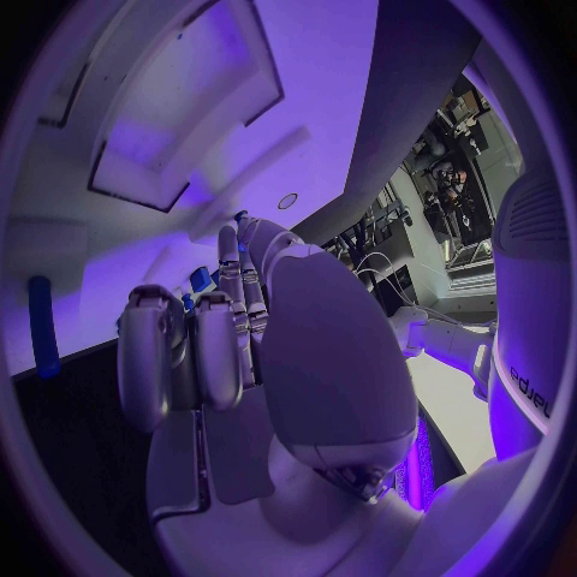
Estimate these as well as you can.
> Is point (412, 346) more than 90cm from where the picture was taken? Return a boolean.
False
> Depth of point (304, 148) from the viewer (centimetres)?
Somewhere near 10.0cm.
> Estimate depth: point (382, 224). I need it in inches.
Somewhere near 48.8in.
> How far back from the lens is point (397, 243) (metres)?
Looks like 1.242m.
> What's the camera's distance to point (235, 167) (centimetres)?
It's roughly 8.8cm from the lens.
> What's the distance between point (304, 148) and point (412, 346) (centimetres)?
Looks like 50.1cm.
